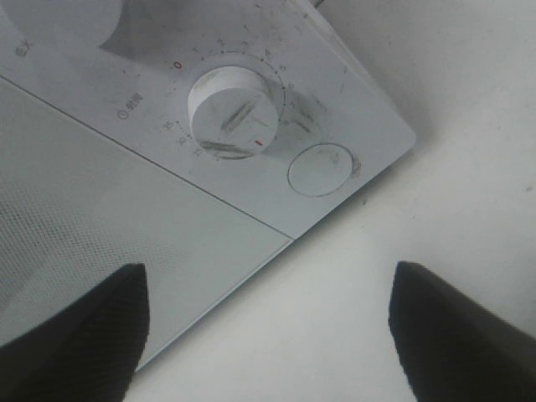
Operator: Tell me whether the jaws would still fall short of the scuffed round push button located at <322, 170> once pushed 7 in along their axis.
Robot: No
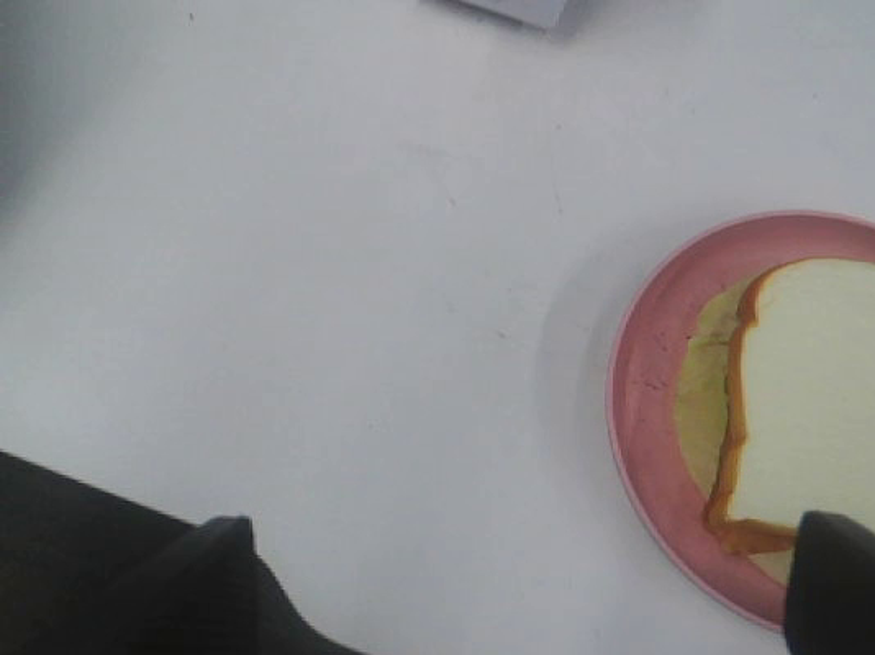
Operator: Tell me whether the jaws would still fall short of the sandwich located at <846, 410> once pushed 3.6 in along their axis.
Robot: Yes
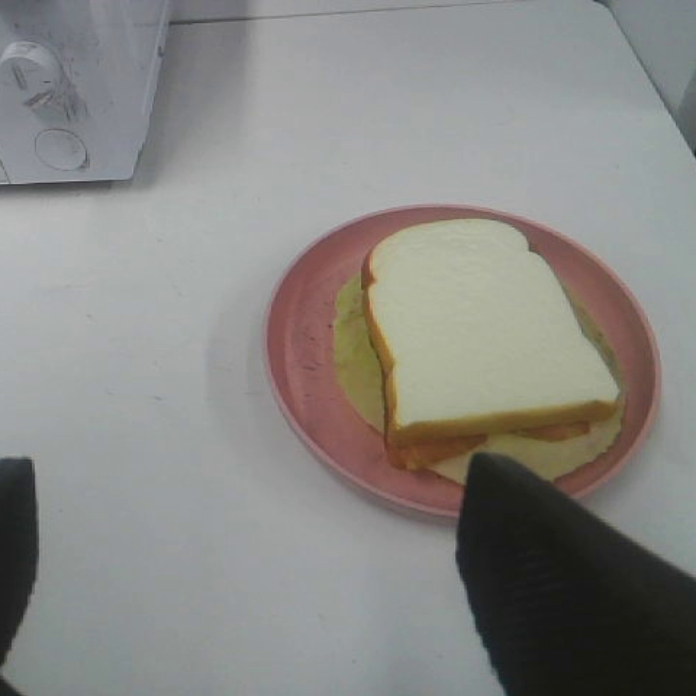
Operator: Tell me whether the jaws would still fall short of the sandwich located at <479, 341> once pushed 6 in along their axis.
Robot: Yes
